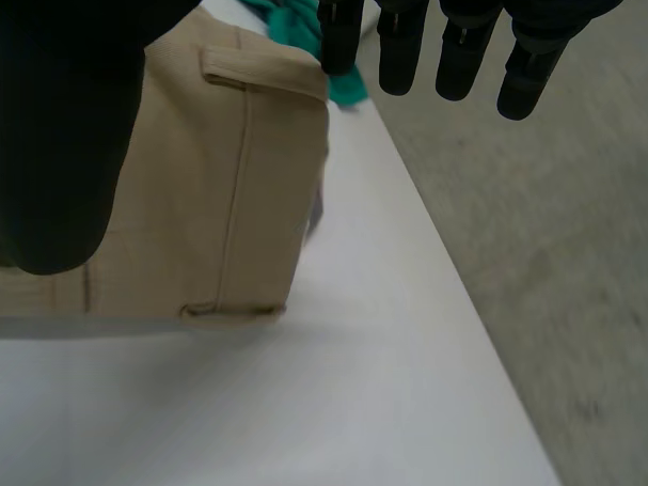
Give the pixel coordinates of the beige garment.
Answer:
(279, 140)

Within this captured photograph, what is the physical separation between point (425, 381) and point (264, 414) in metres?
0.206

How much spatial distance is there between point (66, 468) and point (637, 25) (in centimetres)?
74.5

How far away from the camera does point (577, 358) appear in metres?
0.526

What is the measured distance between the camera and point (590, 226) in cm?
54.3

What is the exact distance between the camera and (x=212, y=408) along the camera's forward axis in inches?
9.09

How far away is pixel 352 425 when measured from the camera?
0.299m

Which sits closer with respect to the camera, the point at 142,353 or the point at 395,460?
the point at 142,353

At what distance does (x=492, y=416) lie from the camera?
475 mm

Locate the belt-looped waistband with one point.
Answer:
[273, 183]

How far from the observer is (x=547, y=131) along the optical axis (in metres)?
0.602

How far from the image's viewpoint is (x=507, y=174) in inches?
24.78

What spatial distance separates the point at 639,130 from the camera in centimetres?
52.6

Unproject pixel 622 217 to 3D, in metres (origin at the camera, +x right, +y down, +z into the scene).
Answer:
(0.372, -0.032, 0.521)

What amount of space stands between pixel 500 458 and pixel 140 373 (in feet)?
1.272

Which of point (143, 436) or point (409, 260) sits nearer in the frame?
point (143, 436)

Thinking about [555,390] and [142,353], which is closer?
[142,353]

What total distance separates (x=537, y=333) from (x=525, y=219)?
0.160 meters

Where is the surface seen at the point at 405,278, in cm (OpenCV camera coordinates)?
(9.6, 4.1, 49.7)
